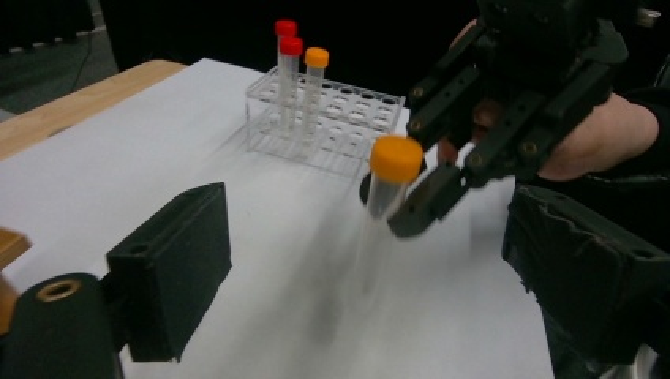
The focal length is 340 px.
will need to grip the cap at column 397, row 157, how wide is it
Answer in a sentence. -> The cap at column 397, row 157 is roughly 2.0 centimeters across.
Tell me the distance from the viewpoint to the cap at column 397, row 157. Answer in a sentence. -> The range from the camera to the cap at column 397, row 157 is 13.6 centimeters.
